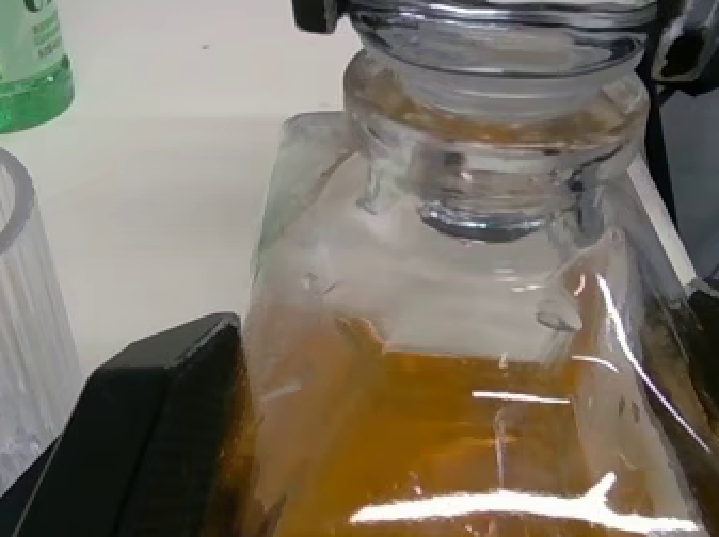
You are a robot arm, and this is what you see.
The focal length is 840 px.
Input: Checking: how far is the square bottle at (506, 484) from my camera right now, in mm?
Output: 79 mm
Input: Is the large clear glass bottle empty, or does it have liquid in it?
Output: It has liquid in it
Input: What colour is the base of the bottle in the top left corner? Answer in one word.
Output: Green
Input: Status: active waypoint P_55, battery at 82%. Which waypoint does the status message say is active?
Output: P_55
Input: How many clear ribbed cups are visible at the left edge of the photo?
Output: One
